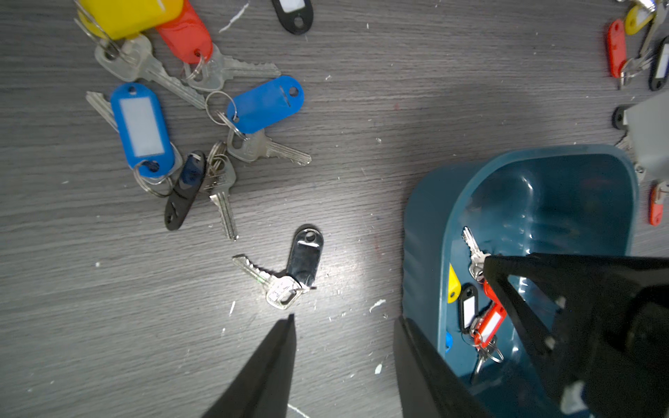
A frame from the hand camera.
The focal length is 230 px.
Is the red tag at (184,33) neither left of the centre nor in the exact middle of the photo? -> no
Which direction, right or left, would you tug the black-tagged key at (191,177) to get it nearer the middle of the image? -> right
